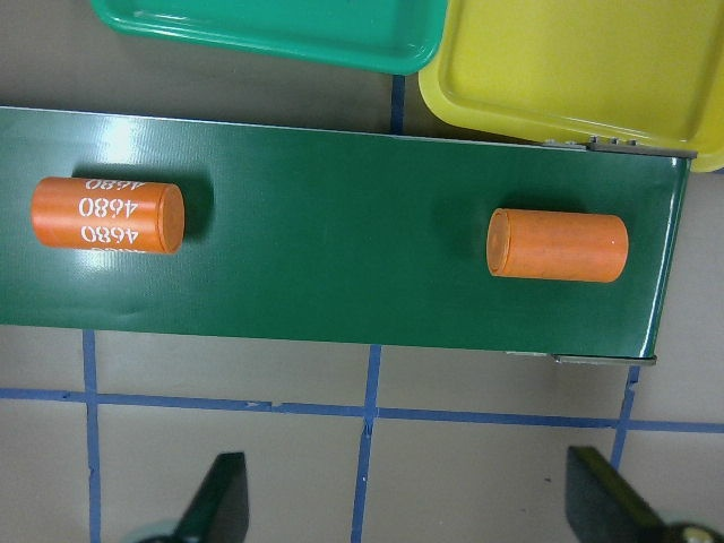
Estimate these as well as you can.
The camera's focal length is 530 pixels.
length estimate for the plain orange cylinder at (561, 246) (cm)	8.9
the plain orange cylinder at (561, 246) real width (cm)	4.4
